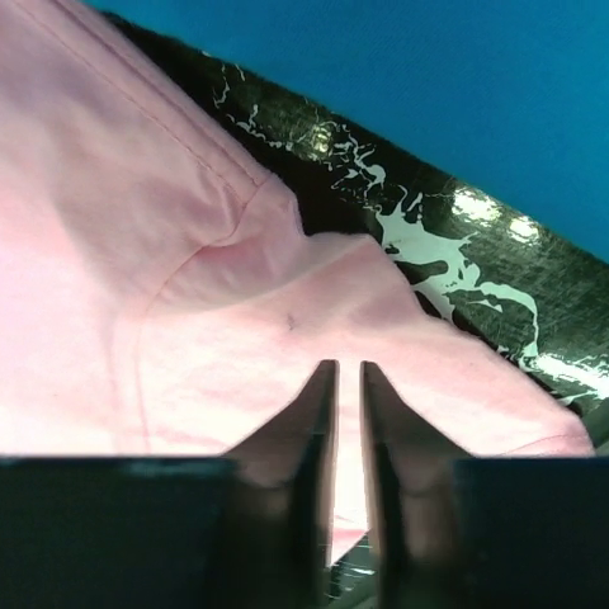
How far is the pink cloth @ (141, 301) from where the fingertips are?
[A] 3.8 cm [B] 14.7 cm [C] 7.4 cm
C
